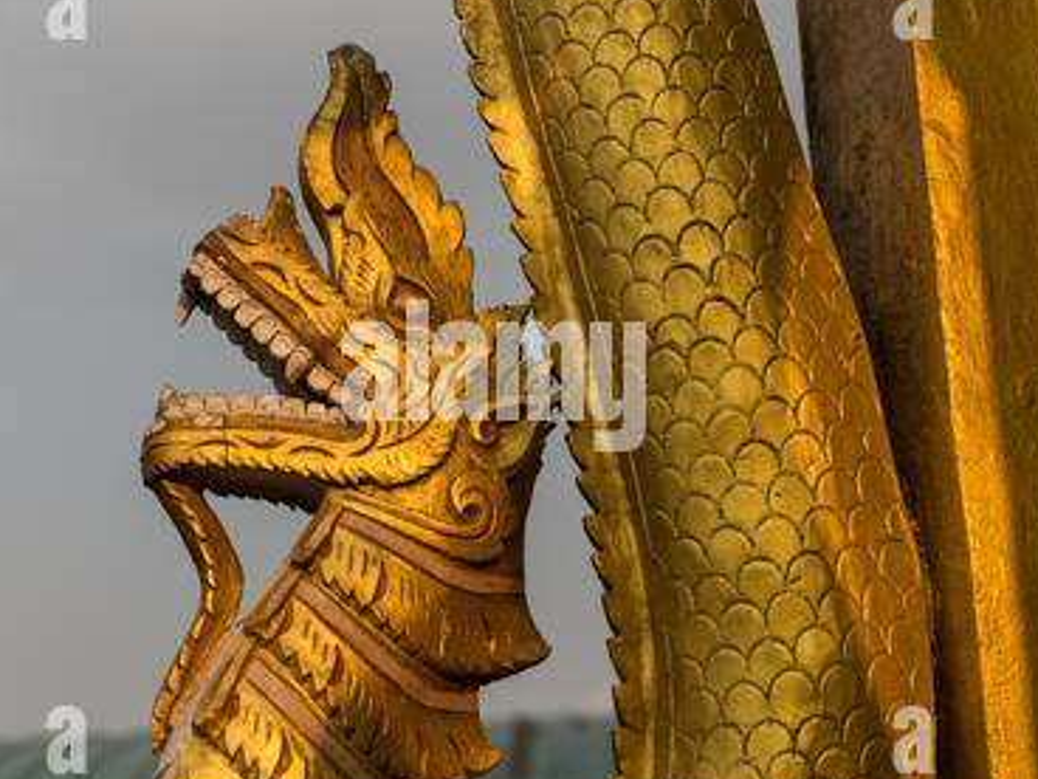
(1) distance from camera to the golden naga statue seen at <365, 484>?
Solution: 4.10m
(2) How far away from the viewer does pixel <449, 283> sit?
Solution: 4.29m
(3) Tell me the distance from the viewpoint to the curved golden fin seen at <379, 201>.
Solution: 4.31m
